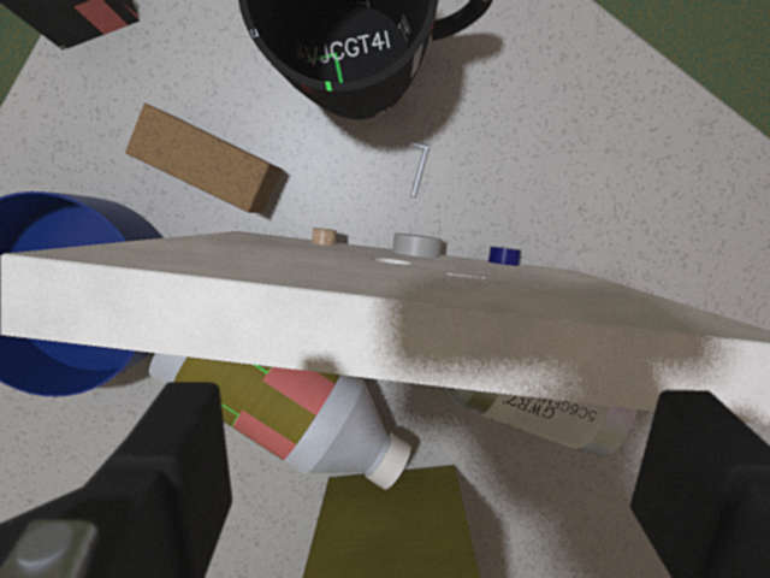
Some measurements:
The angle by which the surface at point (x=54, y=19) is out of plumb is 15 deg.
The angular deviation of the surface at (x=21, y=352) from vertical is 2 deg.
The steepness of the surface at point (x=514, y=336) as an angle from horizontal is 0 deg.
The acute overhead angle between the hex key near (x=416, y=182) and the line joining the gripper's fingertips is 76 deg.
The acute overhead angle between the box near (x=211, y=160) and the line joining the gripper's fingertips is 25 deg.
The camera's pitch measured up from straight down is 9 deg.
